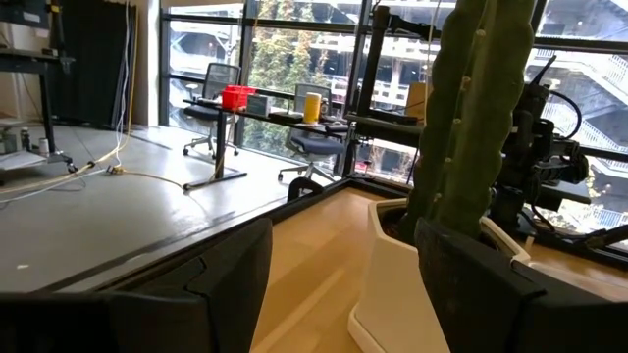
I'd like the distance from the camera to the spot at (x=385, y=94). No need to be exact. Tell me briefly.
The z-distance from the camera to the spot at (x=385, y=94) is 2.98 m.

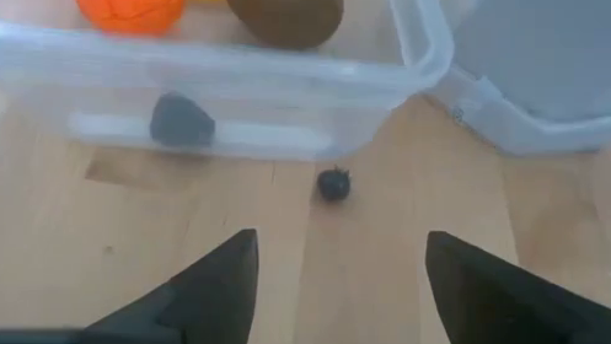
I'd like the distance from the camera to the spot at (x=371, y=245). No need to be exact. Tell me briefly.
The z-distance from the camera to the spot at (x=371, y=245) is 0.16 m.

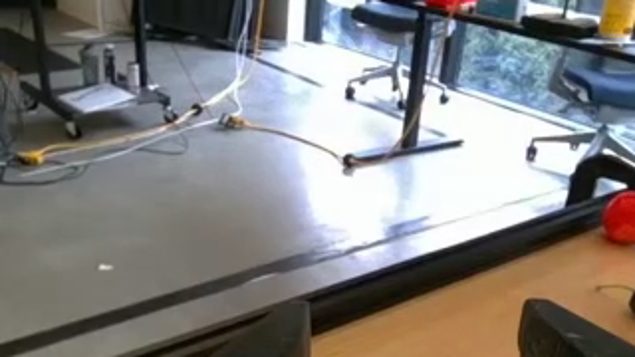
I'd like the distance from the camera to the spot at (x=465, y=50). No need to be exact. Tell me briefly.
The z-distance from the camera to the spot at (x=465, y=50) is 3.57 m.

